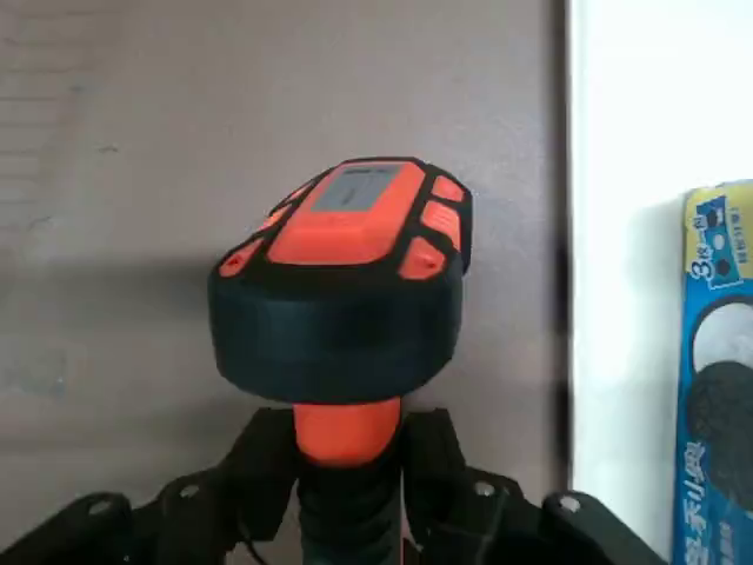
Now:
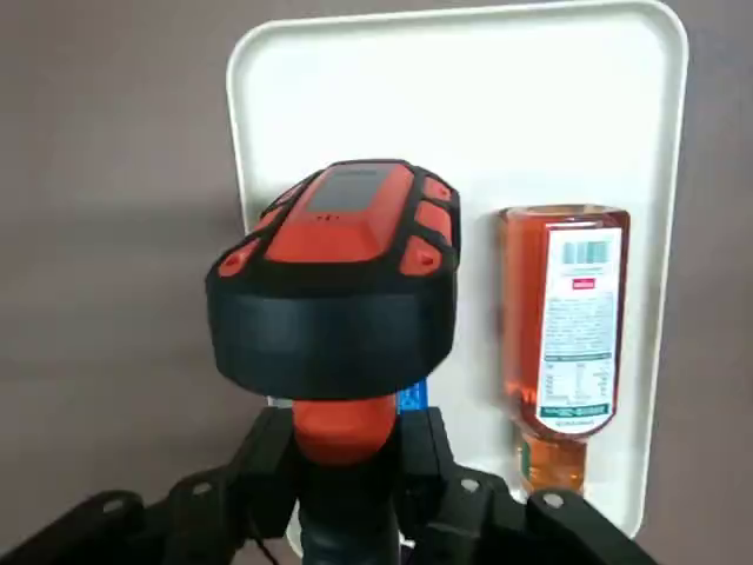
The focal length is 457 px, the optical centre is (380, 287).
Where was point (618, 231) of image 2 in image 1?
out of view
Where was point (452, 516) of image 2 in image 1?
on the gripper
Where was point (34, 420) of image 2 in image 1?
hidden
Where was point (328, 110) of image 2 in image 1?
[706, 25]
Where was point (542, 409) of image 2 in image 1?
out of view
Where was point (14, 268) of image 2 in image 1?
[180, 271]
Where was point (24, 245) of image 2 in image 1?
[199, 235]
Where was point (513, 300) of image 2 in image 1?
out of view
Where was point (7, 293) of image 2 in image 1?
[164, 309]
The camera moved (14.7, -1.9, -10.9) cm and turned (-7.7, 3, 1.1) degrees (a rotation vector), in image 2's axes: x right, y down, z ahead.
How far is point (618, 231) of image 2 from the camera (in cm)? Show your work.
Match in image 1: out of view, so can't triangulate
Depth: about 23.5 cm
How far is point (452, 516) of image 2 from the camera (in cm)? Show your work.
Match in image 1: it moves with the camera, so can't triangulate
Depth: about 9.1 cm
